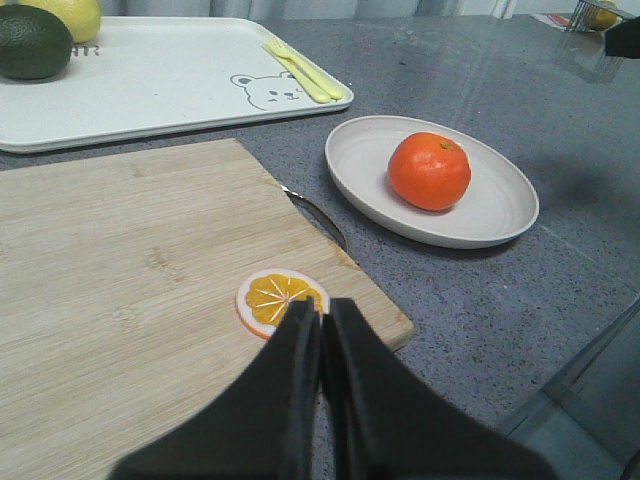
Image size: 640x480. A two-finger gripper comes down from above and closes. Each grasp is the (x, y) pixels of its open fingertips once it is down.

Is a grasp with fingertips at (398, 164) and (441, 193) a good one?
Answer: No

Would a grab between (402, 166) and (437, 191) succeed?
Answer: No

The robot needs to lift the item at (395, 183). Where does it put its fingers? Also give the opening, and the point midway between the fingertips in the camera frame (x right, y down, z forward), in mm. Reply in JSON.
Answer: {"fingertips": [[379, 156], [475, 197]], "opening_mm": 90, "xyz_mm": [94, -36, 433]}

